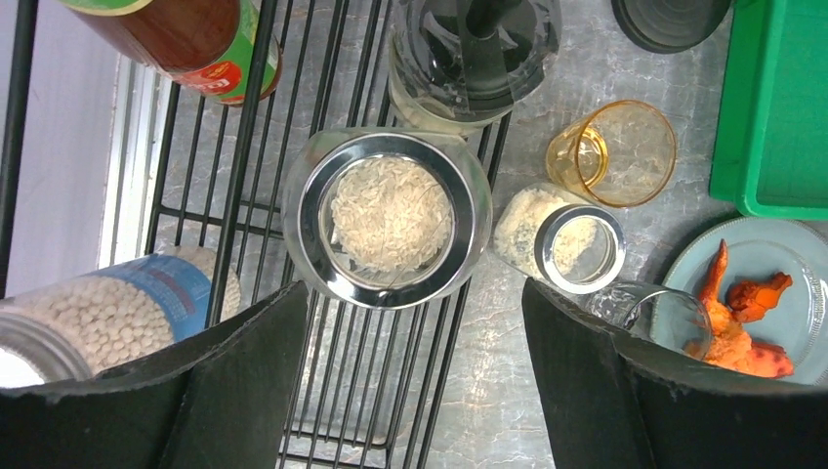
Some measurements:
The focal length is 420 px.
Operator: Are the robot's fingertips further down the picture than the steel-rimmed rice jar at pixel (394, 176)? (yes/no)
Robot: yes
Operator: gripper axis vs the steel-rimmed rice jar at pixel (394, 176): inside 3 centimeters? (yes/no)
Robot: no
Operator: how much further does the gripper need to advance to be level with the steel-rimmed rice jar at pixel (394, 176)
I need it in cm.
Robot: 10.7
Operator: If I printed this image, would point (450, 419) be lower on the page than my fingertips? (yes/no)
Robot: yes
